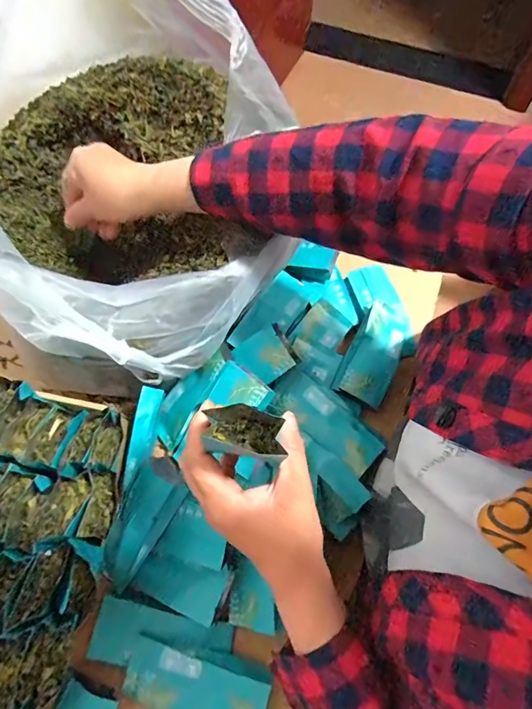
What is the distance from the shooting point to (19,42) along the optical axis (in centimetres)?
58.6

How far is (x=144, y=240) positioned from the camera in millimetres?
504

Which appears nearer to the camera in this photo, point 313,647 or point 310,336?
point 313,647

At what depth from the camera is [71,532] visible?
1.097 ft

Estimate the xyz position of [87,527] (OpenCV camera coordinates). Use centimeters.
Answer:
(-15.4, 15.0, 35.0)

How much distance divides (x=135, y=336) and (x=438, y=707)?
36.5cm

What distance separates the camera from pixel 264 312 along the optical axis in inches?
19.83

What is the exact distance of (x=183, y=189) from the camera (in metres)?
0.37

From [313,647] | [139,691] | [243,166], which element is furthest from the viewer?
[139,691]

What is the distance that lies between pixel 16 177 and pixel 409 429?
49.2cm

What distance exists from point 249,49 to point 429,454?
398mm

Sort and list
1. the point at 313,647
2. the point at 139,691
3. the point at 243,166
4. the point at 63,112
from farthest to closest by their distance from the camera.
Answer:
the point at 63,112 > the point at 139,691 > the point at 243,166 > the point at 313,647

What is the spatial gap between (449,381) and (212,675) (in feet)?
1.12

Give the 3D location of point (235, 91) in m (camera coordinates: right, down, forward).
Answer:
(-0.029, -0.255, 0.392)

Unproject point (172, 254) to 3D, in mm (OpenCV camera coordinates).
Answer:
(-104, -111, 450)

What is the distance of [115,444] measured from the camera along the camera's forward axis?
366 millimetres

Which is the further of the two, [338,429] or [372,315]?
[372,315]

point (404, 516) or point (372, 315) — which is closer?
point (404, 516)

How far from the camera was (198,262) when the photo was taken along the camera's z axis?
407mm

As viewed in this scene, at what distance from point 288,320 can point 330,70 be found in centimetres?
147.7

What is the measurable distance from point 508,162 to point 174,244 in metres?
0.33

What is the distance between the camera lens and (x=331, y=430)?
0.43 metres

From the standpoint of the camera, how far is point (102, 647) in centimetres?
38.6
